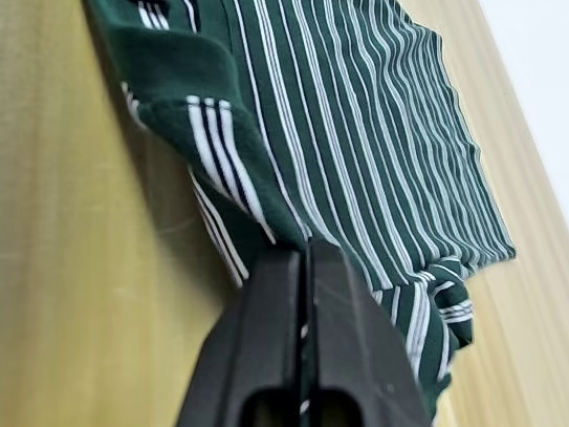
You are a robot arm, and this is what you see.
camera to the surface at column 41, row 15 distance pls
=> Around 12.2cm.
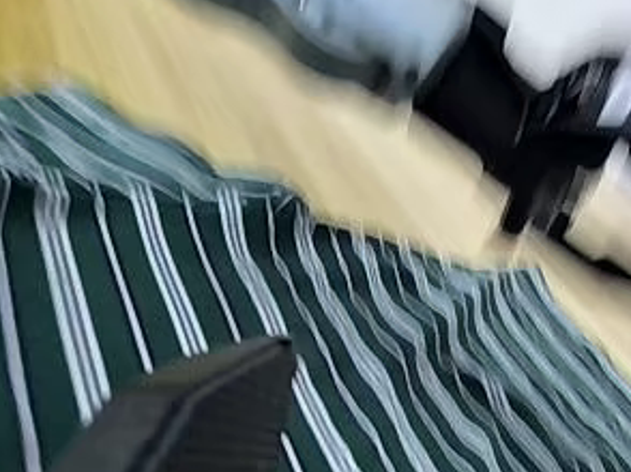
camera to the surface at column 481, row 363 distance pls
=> Around 36.9cm.
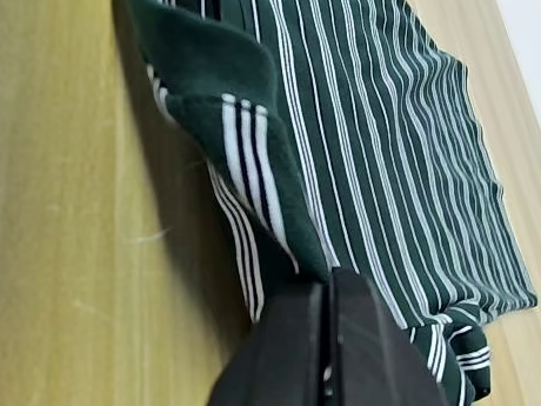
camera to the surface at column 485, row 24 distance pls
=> Around 59.9cm.
